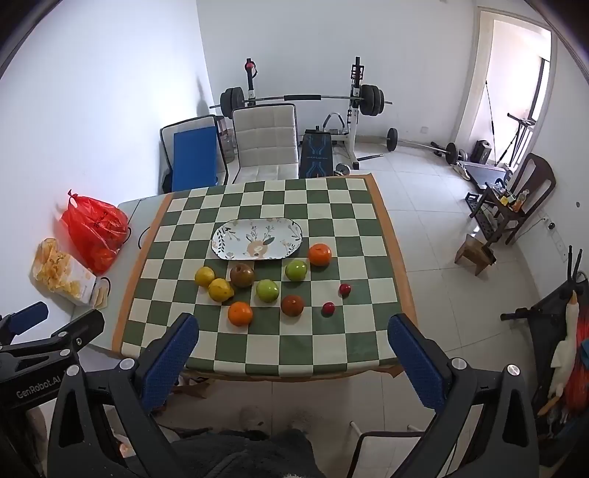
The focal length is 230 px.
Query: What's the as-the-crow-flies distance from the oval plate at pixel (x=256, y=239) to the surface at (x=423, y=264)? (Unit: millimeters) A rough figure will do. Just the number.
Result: 1276
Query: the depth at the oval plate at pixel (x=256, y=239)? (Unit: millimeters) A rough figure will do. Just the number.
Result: 678
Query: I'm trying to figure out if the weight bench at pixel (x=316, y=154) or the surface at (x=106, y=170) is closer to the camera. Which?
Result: surface at (x=106, y=170)
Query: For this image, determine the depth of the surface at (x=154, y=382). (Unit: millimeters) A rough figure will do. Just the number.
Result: 71
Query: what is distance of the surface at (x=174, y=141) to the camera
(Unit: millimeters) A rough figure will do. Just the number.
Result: 1163
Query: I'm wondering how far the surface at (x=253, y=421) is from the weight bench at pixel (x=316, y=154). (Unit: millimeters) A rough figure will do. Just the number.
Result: 2021
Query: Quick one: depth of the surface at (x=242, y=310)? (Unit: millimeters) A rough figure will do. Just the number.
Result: 511
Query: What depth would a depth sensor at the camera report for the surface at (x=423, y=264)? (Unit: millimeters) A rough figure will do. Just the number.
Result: 1414
